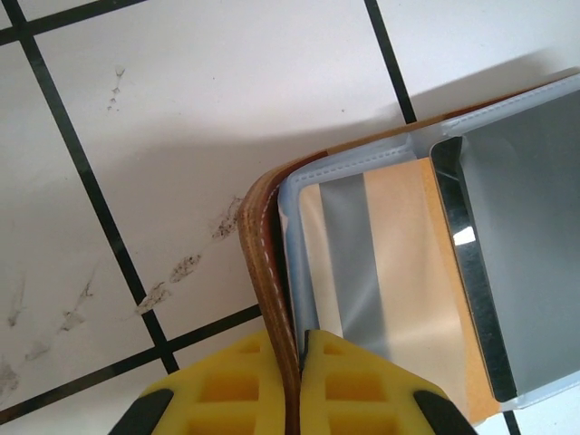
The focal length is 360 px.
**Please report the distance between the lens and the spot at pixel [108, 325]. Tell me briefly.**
108 mm or so.

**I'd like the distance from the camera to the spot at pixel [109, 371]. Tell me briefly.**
Depth: 109 mm.

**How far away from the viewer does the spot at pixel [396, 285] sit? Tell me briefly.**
Maybe 99 mm.

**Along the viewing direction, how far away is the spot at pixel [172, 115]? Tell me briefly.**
Around 106 mm.

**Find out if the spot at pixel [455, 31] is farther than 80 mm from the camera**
Yes

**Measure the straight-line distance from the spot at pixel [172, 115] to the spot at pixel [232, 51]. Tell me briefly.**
Best guess: 26 mm.

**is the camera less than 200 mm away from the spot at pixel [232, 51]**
Yes

